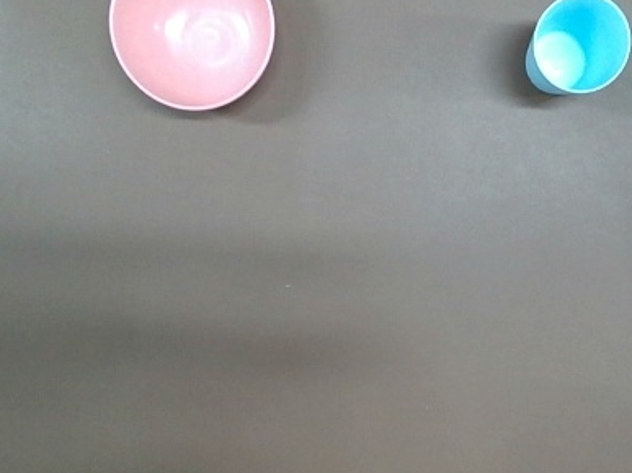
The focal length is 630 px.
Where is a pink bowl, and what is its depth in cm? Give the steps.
Location: (191, 10)
Opposite edges: (110, 24), (273, 24)
Size in pixels = 273 - 110 = 163 px
True size ≈ 13.2 cm
Depth = focal length × true size / size in pixels = 630 × 13.2 / 163 = 51.0 cm
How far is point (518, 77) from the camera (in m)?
0.563
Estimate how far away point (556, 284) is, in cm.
59.3
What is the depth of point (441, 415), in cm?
61.2
